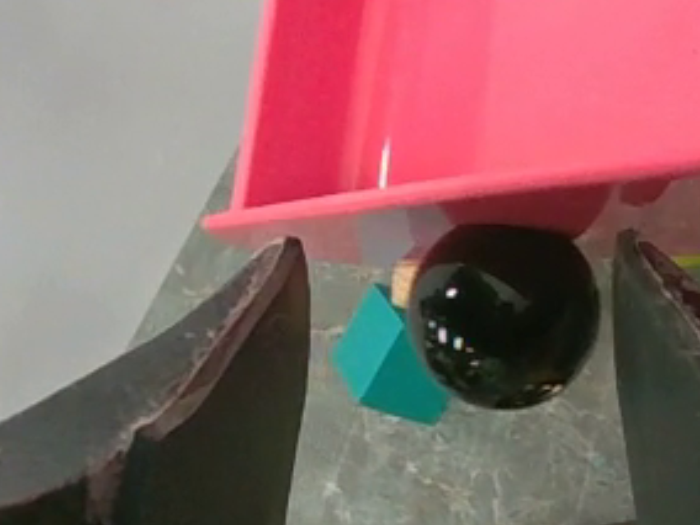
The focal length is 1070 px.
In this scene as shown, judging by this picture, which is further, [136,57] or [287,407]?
[136,57]

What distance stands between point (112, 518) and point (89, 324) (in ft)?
1.77

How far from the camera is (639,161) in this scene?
0.12 metres

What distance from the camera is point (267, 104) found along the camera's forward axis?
23.9 centimetres

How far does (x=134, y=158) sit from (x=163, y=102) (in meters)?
0.03

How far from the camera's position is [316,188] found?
0.788 ft

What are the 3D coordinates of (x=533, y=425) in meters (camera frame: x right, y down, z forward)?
(0.045, 0.039, 0.260)

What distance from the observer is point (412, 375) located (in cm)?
28.3

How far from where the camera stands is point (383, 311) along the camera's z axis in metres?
0.29

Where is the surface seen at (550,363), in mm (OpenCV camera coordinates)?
(30, 15, 158)

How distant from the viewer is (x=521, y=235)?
16.0 centimetres

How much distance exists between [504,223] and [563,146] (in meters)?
0.04

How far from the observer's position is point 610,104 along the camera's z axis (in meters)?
0.18

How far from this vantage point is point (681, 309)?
112 millimetres

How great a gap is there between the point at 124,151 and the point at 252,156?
0.34 m

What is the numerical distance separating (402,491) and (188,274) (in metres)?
0.21

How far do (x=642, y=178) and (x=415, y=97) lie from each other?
11.8 cm

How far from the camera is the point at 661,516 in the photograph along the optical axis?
0.11 metres

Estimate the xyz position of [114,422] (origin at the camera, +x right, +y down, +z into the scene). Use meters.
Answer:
(-0.018, 0.012, 0.088)
